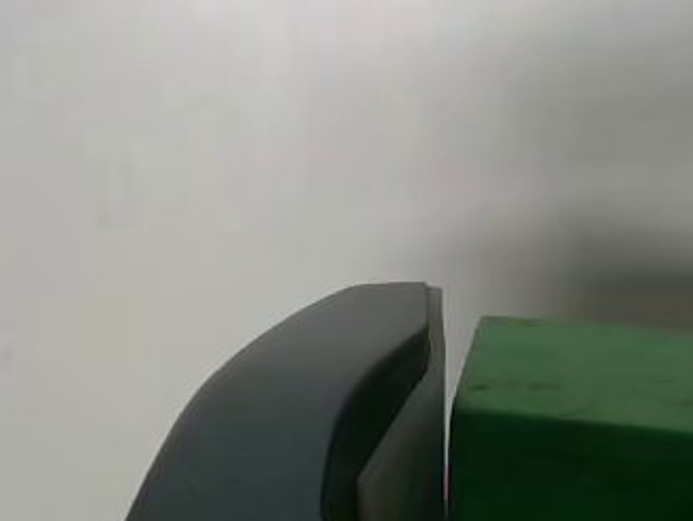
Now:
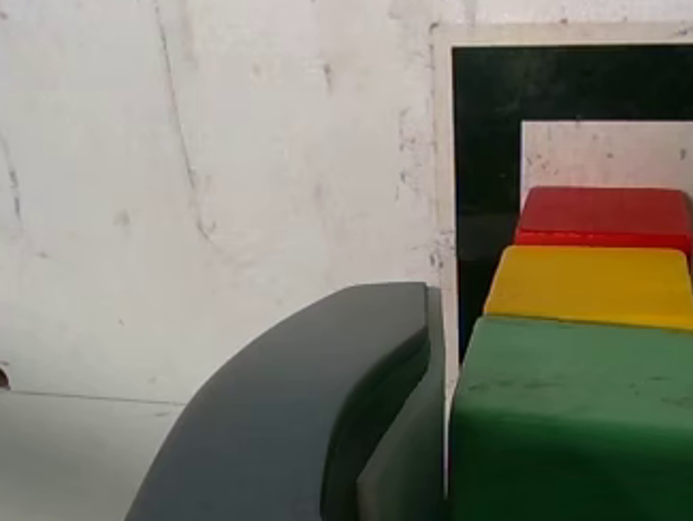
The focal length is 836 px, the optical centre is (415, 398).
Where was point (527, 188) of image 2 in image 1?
out of view
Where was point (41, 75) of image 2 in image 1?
out of view
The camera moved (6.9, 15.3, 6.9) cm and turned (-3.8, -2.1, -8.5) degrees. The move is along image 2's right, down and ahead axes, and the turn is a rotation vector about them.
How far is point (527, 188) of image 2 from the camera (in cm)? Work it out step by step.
In image 1: out of view, so can't triangulate
Depth by eye ≈ 22.7 cm
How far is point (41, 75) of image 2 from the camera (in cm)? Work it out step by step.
In image 1: out of view, so can't triangulate
Depth by eye ≈ 23.8 cm
